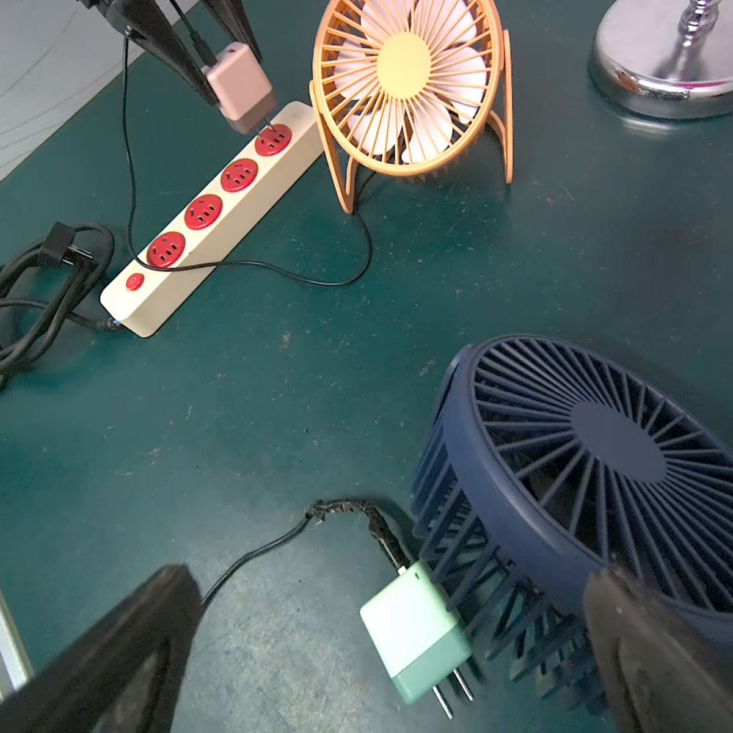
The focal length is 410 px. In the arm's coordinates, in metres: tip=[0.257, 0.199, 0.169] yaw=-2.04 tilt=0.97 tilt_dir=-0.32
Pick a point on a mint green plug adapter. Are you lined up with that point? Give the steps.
Mint green plug adapter: at (416, 634)
Going straight down, the gripper lands at: (438, 595)
Error right in the image ≈ -0.012 m
Error up in the image ≈ -0.016 m
Image right, in the arm's axes = (cos(yaw), sin(yaw)) = (cos(-2.04), sin(-2.04)) = (-0.452, -0.892)
Image up, in the arm's axes = (-sin(yaw), cos(yaw)) = (0.892, -0.452)
Move = error right × image right + error up × image up = -0.012 × (-0.452, -0.892) + (-0.016) × (0.892, -0.452) = (-0.009, 0.018) m
Target = tip + move = (0.257, 0.199) + (-0.009, 0.018) = (0.248, 0.217) m
Distance to move = √((-0.009)² + 0.018²) = 0.02012 m
Lined up (within 0.02 m)? 0.02012 ≥ 0.02, so no
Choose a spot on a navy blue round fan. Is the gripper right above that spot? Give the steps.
Navy blue round fan: at (616, 457)
Going straight down, the gripper lands at: (438, 595)
Error right in the image ≈ 0.078 m
Error up in the image ≈ 0.045 m
Image right, in the arm's axes = (cos(yaw), sin(yaw)) = (cos(-2.04), sin(-2.04)) = (-0.452, -0.892)
Image up, in the arm's axes = (-sin(yaw), cos(yaw)) = (0.892, -0.452)
Move = error right × image right + error up × image up = 0.078 × (-0.452, -0.892) + 0.045 × (0.892, -0.452) = (0.005, -0.090) m
Target = tip + move = (0.257, 0.199) + (0.005, -0.090) = (0.262, 0.109) m
Distance to move = √(0.005² + (-0.090)²) = 0.090 m
Lined up (within 0.02 m)? 0.090 ≥ 0.02, so no
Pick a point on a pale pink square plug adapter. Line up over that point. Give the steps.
Pale pink square plug adapter: at (239, 88)
Going straight down, the gripper lands at: (438, 595)
Error right in the image ≈ -0.124 m
Error up in the image ≈ 0.308 m
Image right, in the arm's axes = (cos(yaw), sin(yaw)) = (cos(-2.04), sin(-2.04)) = (-0.452, -0.892)
Image up, in the arm's axes = (-sin(yaw), cos(yaw)) = (0.892, -0.452)
Move = error right × image right + error up × image up = -0.124 × (-0.452, -0.892) + 0.308 × (0.892, -0.452) = (0.331, -0.029) m
Target = tip + move = (0.257, 0.199) + (0.331, -0.029) = (0.588, 0.170) m
Distance to move = √(0.331² + (-0.029)²) = 0.332 m
Lined up already (within 0.02 m)? 0.332 ≥ 0.02, so no
